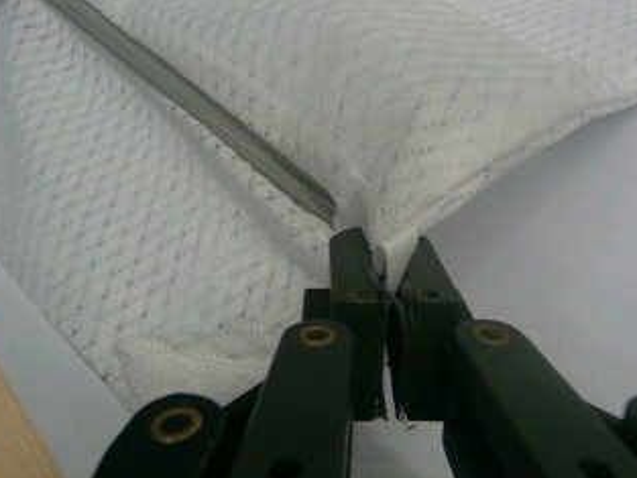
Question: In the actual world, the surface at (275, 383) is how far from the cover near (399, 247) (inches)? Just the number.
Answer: 1.6

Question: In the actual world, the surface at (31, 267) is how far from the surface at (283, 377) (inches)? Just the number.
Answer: 5.1

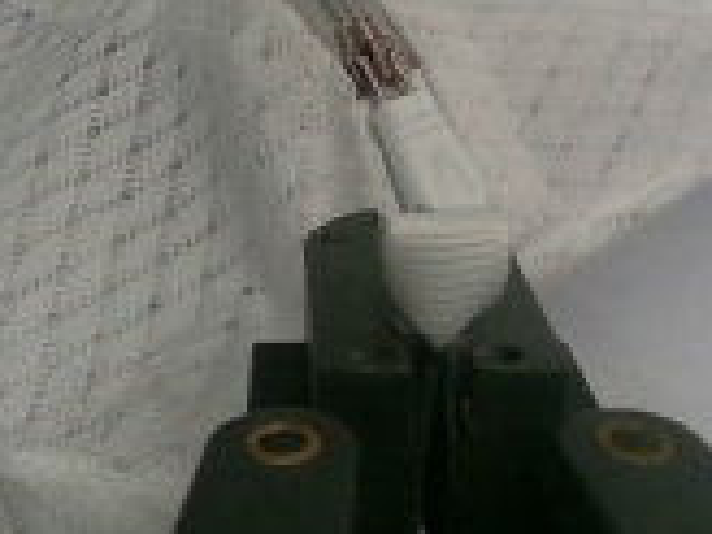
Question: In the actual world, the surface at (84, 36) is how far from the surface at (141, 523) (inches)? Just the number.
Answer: 3.5

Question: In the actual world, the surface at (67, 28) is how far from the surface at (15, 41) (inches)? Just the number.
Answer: 0.5

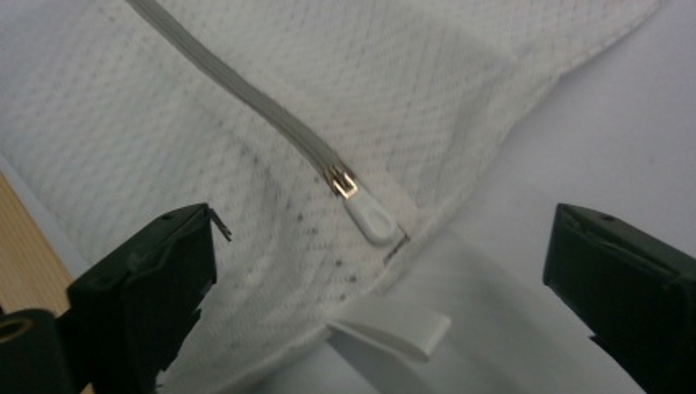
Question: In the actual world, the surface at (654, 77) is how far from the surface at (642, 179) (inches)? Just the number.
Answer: 2.0

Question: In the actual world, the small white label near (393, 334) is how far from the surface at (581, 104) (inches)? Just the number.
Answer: 4.9

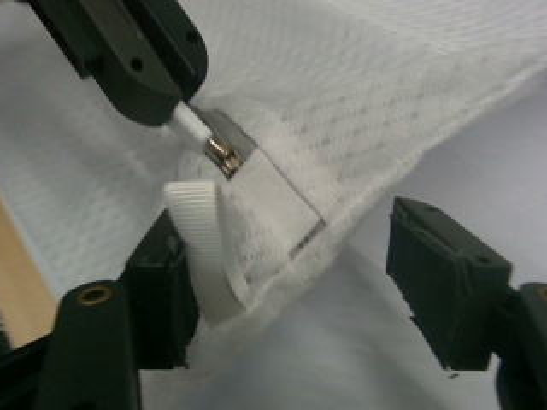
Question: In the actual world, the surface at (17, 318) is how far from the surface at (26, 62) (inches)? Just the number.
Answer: 5.8

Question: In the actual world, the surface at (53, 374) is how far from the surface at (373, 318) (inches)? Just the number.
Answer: 4.1

